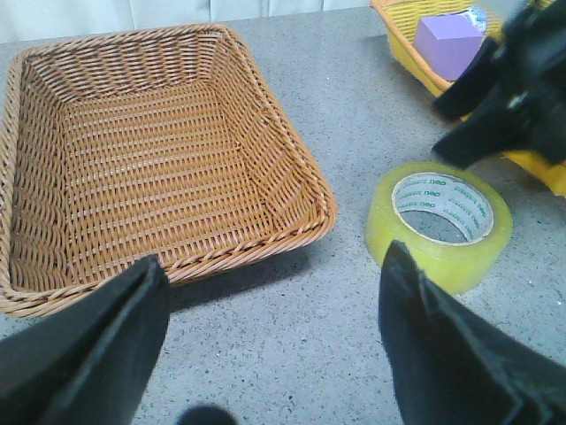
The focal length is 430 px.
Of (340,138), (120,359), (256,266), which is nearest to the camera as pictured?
(120,359)

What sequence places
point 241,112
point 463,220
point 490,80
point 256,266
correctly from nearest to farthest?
1. point 490,80
2. point 256,266
3. point 463,220
4. point 241,112

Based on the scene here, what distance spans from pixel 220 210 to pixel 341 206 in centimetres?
11.7

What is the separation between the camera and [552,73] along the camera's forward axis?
0.839ft

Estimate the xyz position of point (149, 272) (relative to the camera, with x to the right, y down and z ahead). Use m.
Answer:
(-0.030, 0.018, 0.098)

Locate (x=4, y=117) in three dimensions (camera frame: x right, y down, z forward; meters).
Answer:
(-0.249, -0.067, 0.390)

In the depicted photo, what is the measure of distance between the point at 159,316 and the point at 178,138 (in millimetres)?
379

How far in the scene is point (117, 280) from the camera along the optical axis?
9.3 centimetres

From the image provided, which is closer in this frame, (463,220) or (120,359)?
(120,359)

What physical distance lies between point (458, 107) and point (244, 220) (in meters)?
0.201

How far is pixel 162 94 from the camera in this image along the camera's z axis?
20.32 inches

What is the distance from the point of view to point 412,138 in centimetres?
49.7

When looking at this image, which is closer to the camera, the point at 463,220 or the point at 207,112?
the point at 463,220

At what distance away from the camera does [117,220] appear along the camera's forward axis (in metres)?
0.378

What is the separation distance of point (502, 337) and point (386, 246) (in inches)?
11.05

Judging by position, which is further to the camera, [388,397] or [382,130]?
[382,130]

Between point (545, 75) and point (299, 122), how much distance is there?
28.7cm

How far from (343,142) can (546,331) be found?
0.851 ft

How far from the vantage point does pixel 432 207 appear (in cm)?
41.6

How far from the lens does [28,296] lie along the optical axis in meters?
0.261

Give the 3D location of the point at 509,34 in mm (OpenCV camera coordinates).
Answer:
(146, -103, 283)

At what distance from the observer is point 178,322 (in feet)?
1.081

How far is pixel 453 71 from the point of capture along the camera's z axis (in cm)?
55.6
